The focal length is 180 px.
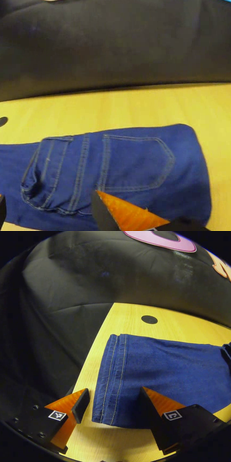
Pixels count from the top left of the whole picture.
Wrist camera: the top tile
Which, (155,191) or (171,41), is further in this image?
(171,41)

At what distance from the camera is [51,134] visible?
0.430 metres

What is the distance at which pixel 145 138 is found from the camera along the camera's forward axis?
1.090 ft

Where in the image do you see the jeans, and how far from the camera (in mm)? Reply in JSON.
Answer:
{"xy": [131, 167], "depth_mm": 280}

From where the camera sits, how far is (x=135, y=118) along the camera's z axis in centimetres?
45.6

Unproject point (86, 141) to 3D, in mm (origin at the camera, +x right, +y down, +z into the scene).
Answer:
(-56, 56, 326)

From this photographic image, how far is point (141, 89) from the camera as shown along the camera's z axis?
1.854ft

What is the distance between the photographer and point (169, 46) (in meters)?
0.465

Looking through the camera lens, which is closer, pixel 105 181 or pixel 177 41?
pixel 105 181

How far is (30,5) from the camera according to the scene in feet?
1.100

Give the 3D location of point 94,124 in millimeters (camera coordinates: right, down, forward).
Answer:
(-56, 26, 450)

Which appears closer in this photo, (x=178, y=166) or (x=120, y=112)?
(x=178, y=166)

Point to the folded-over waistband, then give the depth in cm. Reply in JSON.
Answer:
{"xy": [46, 178], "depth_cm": 26.1}

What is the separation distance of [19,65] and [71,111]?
23.6cm

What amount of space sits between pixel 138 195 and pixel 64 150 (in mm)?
168

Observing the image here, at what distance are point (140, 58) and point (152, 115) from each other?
0.190m

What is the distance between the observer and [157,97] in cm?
52.0

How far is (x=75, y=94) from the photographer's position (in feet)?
1.890

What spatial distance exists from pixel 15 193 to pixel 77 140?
0.180 metres
